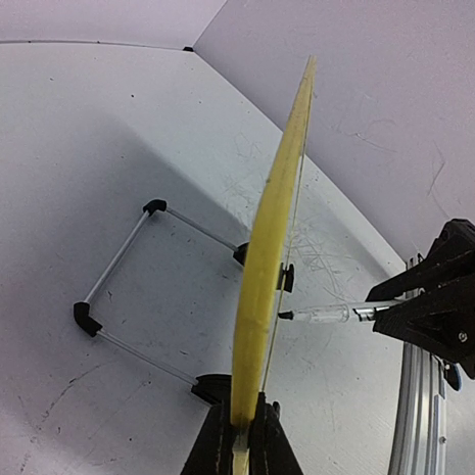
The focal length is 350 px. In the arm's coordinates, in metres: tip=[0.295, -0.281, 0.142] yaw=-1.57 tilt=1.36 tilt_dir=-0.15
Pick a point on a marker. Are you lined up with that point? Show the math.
Marker: pixel (361, 312)
Going straight down, the gripper lands at: (111, 468)
Gap right in the picture ≈ 0.067 m
Gap up in the picture ≈ 0.065 m
Picture right, in the arm's axes = (cos(yaw), sin(yaw)) = (cos(-1.57), sin(-1.57)) = (0.001, -1.000)
Picture up, in the arm's axes = (-sin(yaw), cos(yaw)) = (1.000, 0.001)
Move = gap right × picture right + gap up × picture up = 0.067 × (0.001, -1.000) + 0.065 × (1.000, 0.001) = (0.065, -0.067) m
Goal = tip + move = (0.295, -0.281) + (0.065, -0.067) = (0.360, -0.348) m
Length of the move = √(0.065² + (-0.067)²) = 0.093 m
Lined up (within 0.02 m)? 0.093 ≥ 0.02, so no
